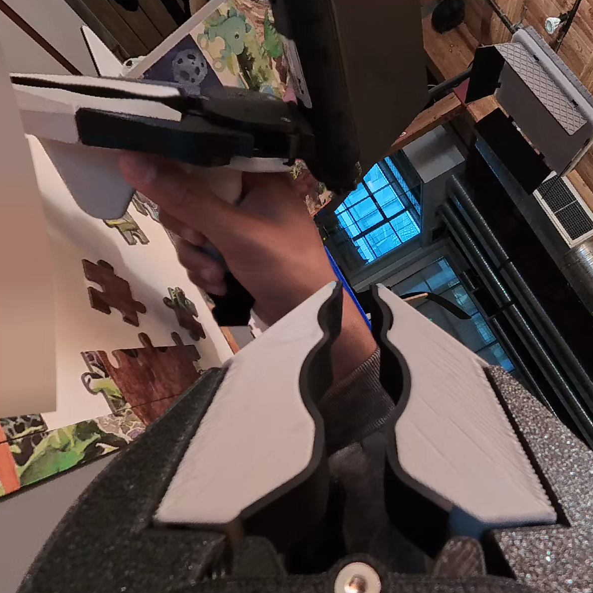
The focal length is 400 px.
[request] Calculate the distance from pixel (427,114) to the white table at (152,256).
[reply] 204.0in
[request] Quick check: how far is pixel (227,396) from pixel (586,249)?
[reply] 165.2in
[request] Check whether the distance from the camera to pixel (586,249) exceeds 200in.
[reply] no
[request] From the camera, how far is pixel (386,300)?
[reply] 4.7in
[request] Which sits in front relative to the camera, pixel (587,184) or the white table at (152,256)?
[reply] the white table at (152,256)
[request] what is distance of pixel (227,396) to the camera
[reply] 3.5in
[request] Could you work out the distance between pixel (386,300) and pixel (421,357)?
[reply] 1.2in
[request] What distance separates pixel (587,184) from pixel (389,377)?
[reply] 199.9in
